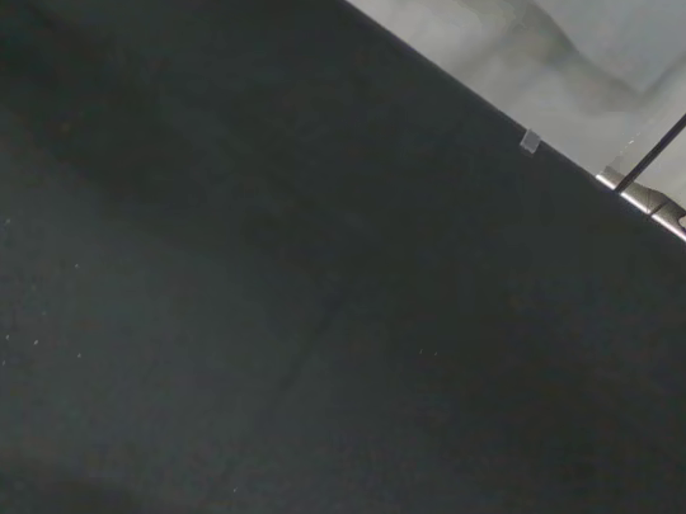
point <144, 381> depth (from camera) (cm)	41
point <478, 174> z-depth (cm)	71
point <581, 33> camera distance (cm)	106
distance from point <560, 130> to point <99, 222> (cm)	87
